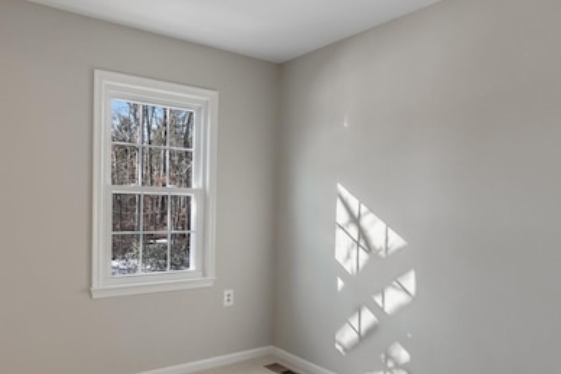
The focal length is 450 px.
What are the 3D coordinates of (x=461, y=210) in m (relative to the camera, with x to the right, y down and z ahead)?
(0.99, 0.14, 2.57)

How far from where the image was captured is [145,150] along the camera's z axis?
10.5 feet

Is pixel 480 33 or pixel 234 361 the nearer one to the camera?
pixel 480 33

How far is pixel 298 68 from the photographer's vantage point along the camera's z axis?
3724 millimetres

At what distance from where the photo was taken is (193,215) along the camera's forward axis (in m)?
3.42

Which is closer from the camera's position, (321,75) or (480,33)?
(480,33)

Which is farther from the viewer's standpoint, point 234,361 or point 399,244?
point 234,361

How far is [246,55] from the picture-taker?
12.1 ft

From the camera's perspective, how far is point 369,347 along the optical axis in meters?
2.97

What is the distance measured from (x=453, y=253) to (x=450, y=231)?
4.8 inches

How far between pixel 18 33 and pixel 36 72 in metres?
0.24

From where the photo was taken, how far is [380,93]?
3057 millimetres

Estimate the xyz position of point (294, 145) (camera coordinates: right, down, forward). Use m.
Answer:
(0.10, -0.33, 3.71)

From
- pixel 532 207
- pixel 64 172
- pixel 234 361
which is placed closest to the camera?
pixel 532 207

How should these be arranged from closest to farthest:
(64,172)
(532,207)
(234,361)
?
(532,207) < (64,172) < (234,361)

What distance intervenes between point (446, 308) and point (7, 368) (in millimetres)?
2598

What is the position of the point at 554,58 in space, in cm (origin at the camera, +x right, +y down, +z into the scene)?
(127, -59, 229)

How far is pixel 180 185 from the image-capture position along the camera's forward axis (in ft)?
11.0

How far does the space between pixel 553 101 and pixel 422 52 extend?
0.81m

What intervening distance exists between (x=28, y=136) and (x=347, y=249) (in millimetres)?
2204

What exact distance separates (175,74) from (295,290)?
6.30 feet

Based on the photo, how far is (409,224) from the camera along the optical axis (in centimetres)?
280

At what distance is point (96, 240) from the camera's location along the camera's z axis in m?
2.83
